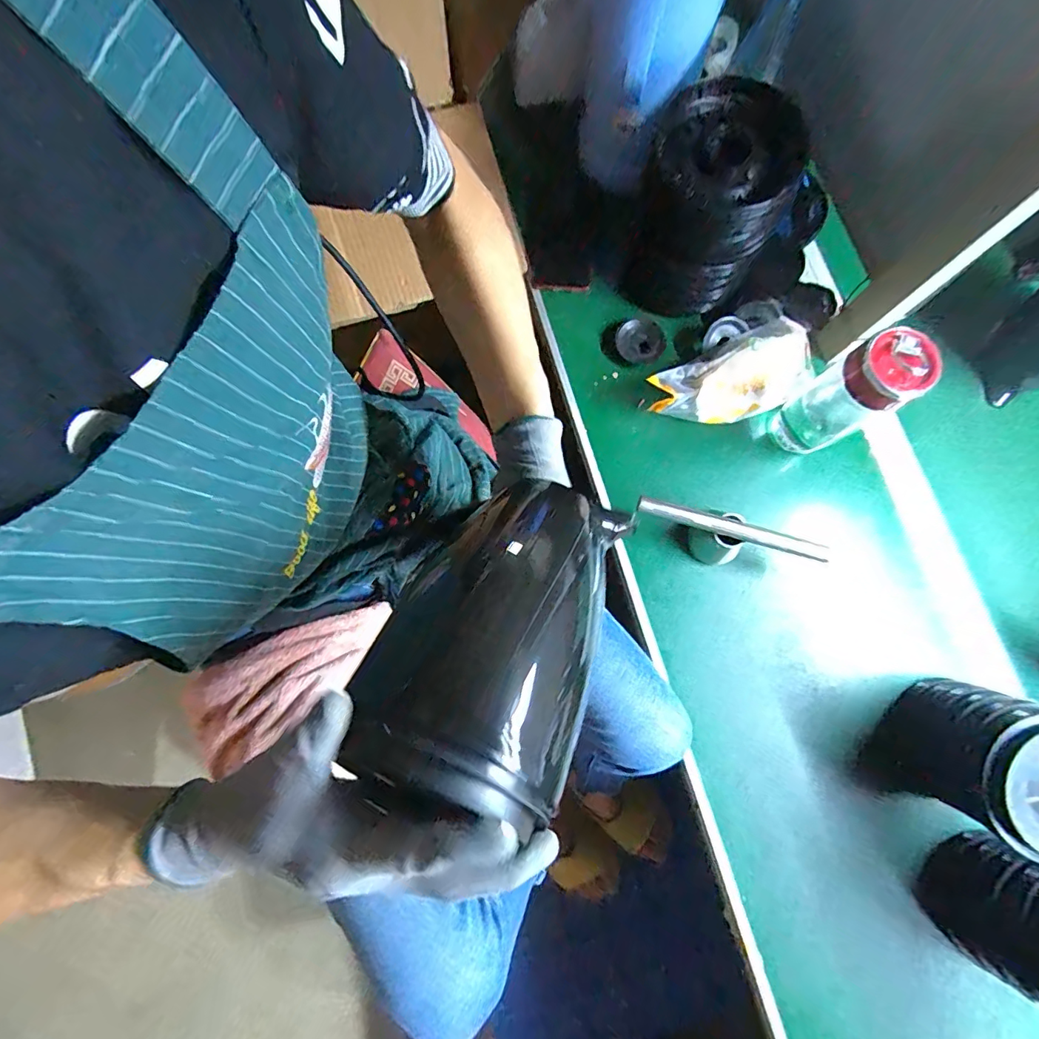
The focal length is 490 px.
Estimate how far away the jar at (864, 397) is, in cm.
50.1
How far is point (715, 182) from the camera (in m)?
0.494
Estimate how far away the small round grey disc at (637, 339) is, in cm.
60.6
